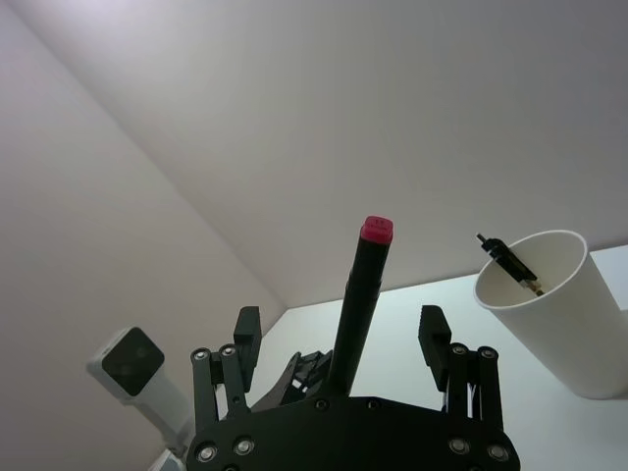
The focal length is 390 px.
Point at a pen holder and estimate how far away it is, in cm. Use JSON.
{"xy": [572, 328], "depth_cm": 26.5}
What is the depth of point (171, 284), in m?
0.935
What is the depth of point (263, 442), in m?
0.112
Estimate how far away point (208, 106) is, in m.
0.699
